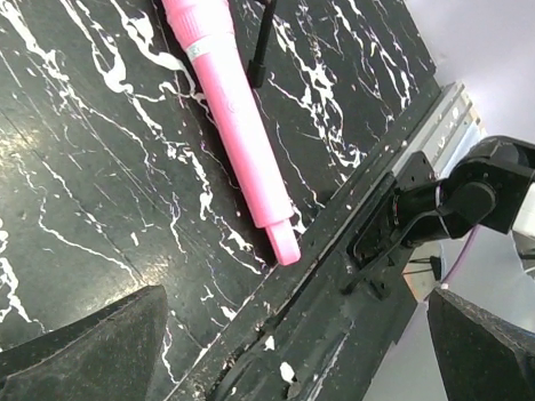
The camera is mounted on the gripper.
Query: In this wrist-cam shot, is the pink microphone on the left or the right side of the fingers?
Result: left
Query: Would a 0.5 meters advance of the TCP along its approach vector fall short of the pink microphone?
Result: No.
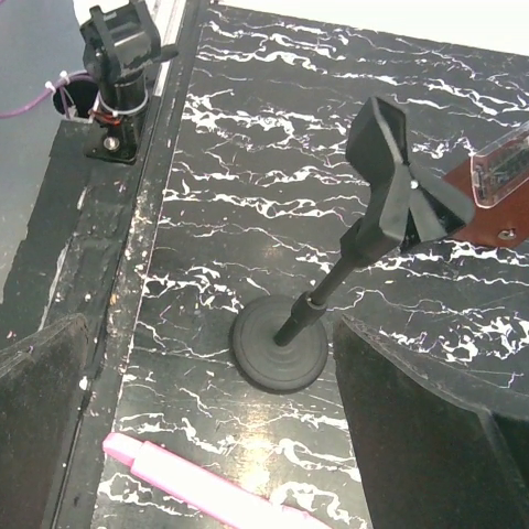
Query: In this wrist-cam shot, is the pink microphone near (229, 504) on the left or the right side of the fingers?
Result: right
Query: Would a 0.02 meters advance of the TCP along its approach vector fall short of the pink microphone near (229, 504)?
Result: No.
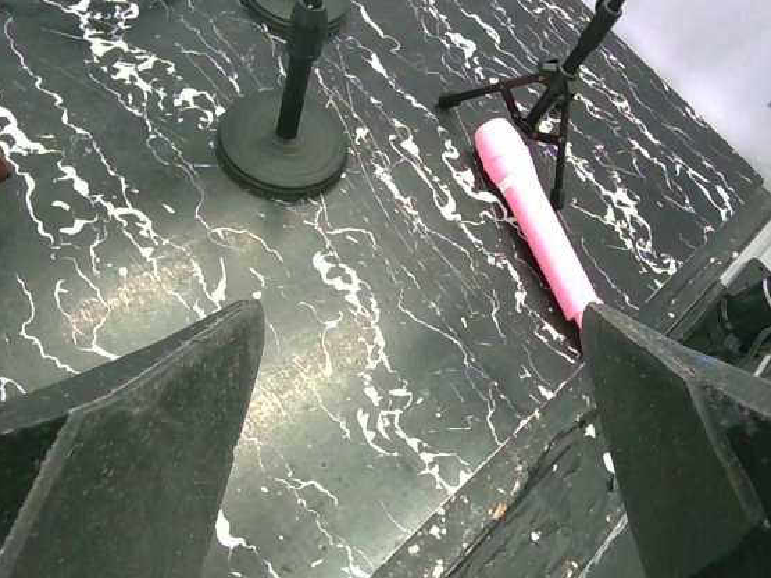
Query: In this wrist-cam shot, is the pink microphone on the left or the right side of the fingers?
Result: right
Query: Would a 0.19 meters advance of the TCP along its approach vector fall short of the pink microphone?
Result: Yes.
